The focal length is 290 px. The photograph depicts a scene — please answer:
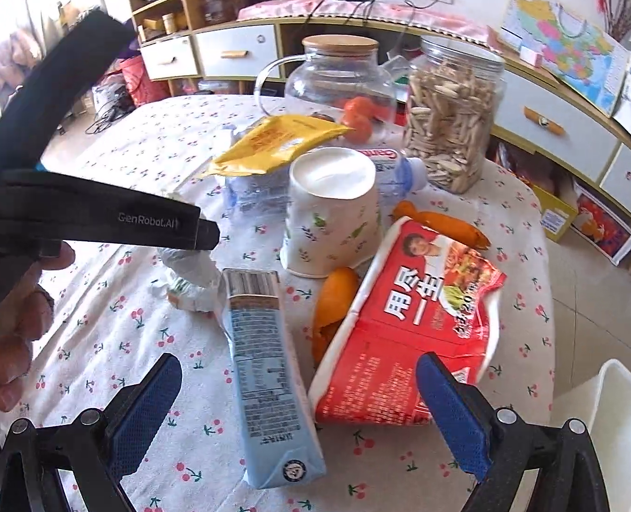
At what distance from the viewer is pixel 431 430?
150mm

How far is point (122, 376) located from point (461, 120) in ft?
1.192

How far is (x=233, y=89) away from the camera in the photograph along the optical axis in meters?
0.983

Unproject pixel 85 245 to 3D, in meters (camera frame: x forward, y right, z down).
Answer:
(0.253, -0.259, -0.017)

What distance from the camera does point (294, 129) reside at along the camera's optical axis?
0.235 m

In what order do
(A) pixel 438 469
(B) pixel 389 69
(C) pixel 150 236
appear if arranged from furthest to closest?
(B) pixel 389 69 > (A) pixel 438 469 > (C) pixel 150 236

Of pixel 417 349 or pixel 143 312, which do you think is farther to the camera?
pixel 143 312

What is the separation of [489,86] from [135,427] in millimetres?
324

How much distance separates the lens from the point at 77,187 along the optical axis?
0.211 feet

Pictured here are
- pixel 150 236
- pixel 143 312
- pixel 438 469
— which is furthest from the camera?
pixel 143 312

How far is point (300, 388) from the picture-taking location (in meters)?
0.132

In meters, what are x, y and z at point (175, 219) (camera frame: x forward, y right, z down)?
(0.101, -0.053, -0.015)

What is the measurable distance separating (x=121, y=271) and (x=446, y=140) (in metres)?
0.339

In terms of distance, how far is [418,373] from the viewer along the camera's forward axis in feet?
0.341

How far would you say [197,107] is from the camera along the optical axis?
1.422ft

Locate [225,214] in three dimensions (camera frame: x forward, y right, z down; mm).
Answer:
(270, -86, -41)

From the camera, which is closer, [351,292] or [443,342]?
[443,342]

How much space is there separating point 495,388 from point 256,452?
169 millimetres

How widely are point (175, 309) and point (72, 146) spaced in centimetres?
195.7

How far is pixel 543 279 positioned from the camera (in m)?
0.222

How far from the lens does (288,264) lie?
0.221 meters

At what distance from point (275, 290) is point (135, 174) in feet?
0.980

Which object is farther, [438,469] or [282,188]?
[282,188]
